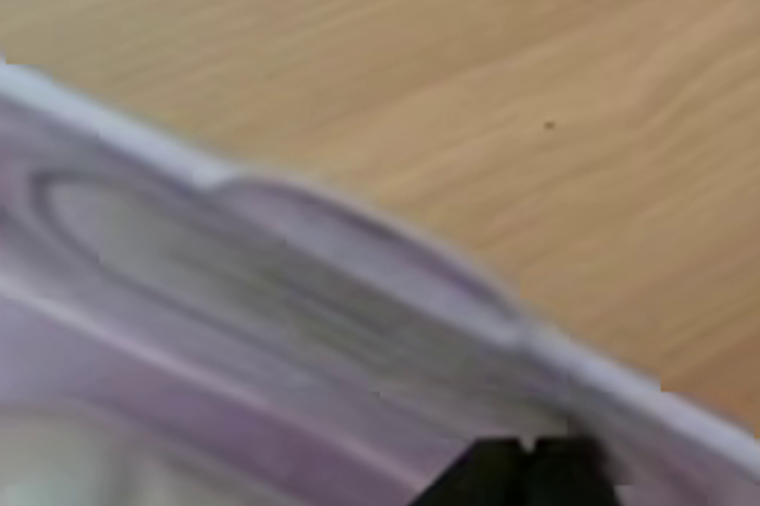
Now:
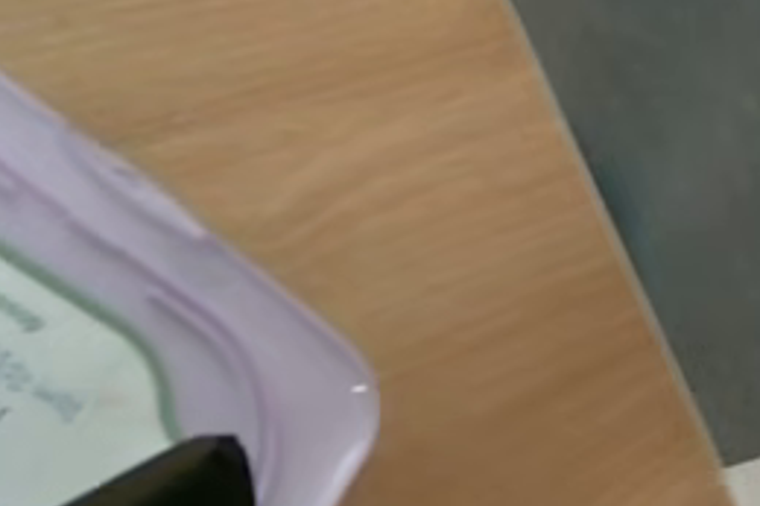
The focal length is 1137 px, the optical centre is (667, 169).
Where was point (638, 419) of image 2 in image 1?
out of view
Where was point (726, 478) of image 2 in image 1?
out of view
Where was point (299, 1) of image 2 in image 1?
out of view
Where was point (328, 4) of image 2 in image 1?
out of view
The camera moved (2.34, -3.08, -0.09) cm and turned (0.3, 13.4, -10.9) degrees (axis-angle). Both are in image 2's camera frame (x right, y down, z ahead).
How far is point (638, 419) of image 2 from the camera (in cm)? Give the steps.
Match in image 1: out of view, so can't triangulate
Estimated depth ≈ 29.7 cm
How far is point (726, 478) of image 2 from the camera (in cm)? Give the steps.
Match in image 1: out of view, so can't triangulate
Estimated depth ≈ 30.5 cm
